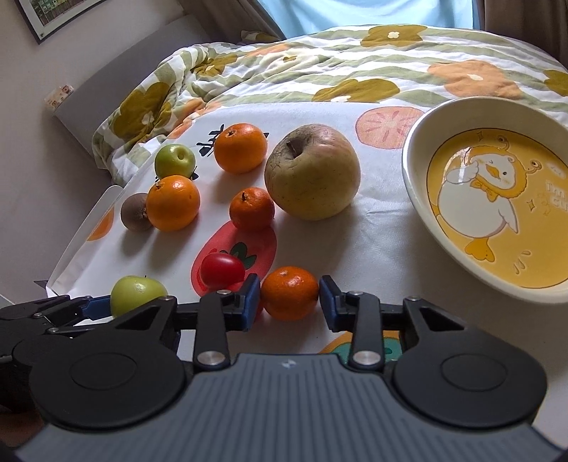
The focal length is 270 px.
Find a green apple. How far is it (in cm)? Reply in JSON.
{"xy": [137, 295], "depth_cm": 17.3}
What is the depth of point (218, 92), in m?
1.010
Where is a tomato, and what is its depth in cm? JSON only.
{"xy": [222, 269], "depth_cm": 19.0}
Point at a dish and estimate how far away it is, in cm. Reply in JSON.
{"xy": [419, 199], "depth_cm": 15.2}
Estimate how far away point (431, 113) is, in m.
0.192
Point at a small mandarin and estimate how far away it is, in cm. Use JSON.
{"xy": [290, 293], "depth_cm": 13.4}
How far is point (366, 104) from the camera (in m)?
0.292
